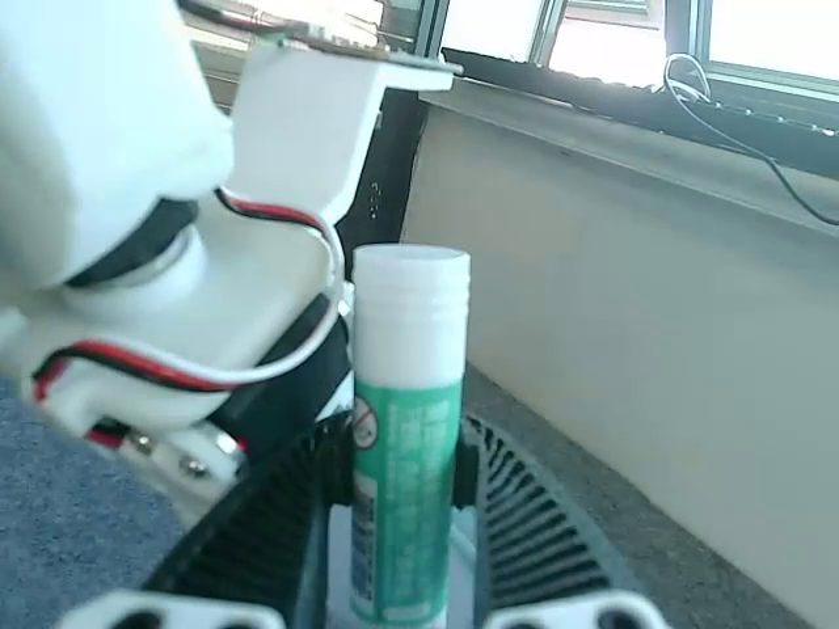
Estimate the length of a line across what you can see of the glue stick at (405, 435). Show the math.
True size ~ 2.0 cm
Endpoints: (353, 435), (456, 436)
Apparent size = sqrt((456 - 353)**2 + (436 - 435)**2) = 103 px
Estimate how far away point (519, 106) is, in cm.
54.7
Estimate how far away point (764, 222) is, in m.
0.39
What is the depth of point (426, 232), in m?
0.69
